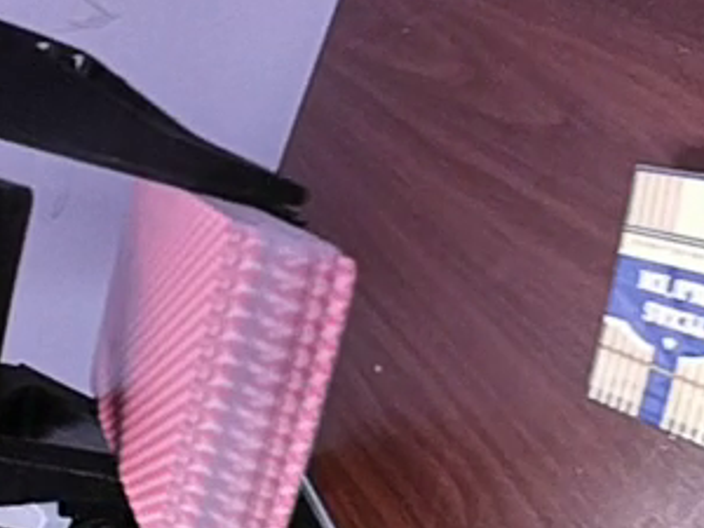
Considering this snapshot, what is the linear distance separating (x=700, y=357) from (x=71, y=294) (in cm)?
53.4

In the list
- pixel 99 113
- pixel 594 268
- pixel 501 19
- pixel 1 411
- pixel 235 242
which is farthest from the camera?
pixel 501 19

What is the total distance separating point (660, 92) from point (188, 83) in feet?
1.268

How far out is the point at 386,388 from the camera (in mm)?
444

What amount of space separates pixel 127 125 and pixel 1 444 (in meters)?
0.074

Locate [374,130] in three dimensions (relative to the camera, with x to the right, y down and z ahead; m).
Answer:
(0.014, -0.082, 0.485)

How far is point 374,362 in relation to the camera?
45.5 cm

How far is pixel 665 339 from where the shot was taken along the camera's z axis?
0.880 feet

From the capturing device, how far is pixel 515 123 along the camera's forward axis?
378 mm

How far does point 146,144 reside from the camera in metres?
0.150

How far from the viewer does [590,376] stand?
1.053 feet

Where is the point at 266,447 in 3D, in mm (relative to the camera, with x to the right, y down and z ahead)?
(-13, 29, 124)

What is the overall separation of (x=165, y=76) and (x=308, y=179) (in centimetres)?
14.1

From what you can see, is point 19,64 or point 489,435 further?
point 489,435

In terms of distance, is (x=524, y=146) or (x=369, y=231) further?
(x=369, y=231)

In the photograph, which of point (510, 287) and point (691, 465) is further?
point (510, 287)

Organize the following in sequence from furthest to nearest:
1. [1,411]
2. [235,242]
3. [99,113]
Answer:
[1,411] → [99,113] → [235,242]

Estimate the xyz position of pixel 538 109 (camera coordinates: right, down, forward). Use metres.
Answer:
(0.089, -0.073, 0.366)

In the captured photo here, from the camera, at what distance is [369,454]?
450mm

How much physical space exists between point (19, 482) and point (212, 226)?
0.247 feet

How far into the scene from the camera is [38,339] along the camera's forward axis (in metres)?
0.659

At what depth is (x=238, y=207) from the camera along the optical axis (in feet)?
0.492

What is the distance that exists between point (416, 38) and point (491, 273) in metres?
0.160
